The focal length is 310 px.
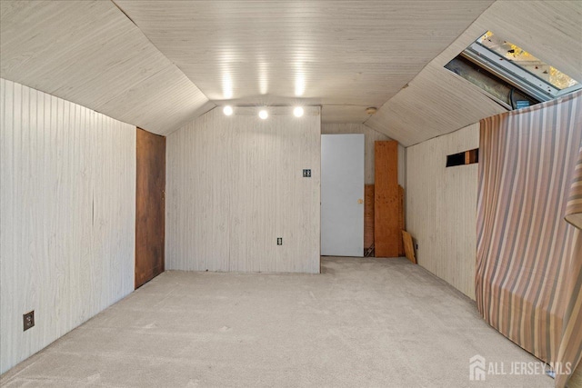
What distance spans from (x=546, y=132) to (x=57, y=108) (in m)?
4.04

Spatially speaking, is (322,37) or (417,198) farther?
(417,198)

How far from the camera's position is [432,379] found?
6.98 ft

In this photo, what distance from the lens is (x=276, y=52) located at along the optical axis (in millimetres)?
2861

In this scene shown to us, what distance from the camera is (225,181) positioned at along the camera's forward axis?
15.9 feet

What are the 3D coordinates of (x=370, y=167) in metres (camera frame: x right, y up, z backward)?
(1.59, 0.53, -6.12)

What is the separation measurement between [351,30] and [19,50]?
233 centimetres

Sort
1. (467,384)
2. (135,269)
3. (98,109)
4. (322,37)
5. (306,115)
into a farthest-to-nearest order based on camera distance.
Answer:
(306,115), (135,269), (98,109), (322,37), (467,384)

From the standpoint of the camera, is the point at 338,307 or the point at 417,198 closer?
the point at 338,307

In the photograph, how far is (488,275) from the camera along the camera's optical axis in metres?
3.01

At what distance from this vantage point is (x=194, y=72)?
11.0ft

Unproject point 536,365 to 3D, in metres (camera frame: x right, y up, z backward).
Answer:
(1.84, -1.28, -2.29)

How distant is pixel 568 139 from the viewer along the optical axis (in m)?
2.23

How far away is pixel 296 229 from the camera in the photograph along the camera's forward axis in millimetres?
4801

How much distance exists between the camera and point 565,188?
7.38ft

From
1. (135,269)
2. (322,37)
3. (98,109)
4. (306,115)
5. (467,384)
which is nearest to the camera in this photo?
(467,384)

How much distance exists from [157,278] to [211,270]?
78 centimetres

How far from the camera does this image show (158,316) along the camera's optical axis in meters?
3.13

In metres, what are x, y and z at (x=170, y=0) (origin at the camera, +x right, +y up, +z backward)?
(-0.81, 1.31, -2.07)

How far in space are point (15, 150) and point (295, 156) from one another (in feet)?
10.9

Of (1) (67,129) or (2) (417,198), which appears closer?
(1) (67,129)

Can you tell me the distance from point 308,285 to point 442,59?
121 inches

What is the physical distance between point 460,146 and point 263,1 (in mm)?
3074
